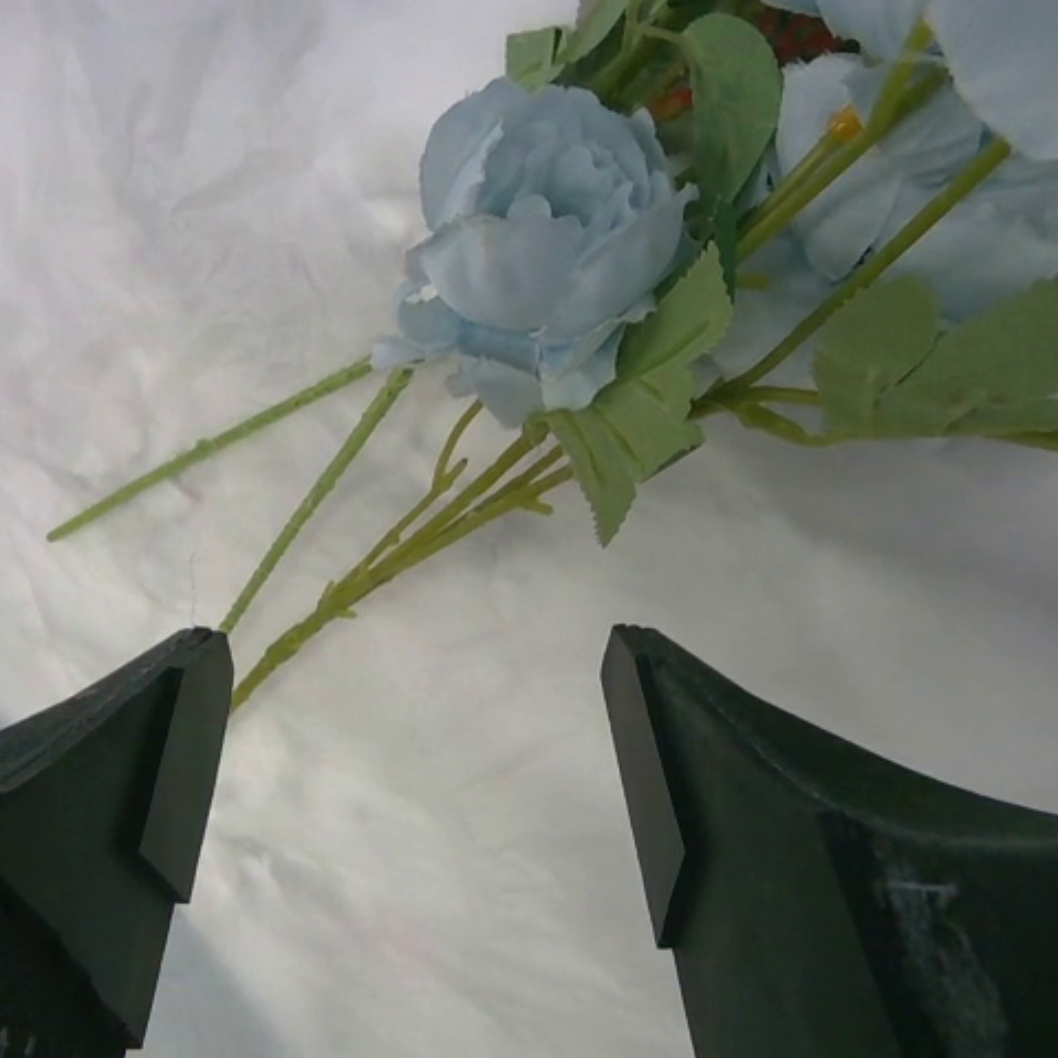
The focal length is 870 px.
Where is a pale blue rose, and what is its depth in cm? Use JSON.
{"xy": [554, 203], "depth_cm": 14.1}
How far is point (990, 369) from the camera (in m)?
0.109
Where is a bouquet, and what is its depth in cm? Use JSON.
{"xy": [920, 166], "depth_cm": 12.1}
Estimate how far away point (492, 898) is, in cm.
28.9
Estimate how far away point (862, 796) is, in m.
0.075
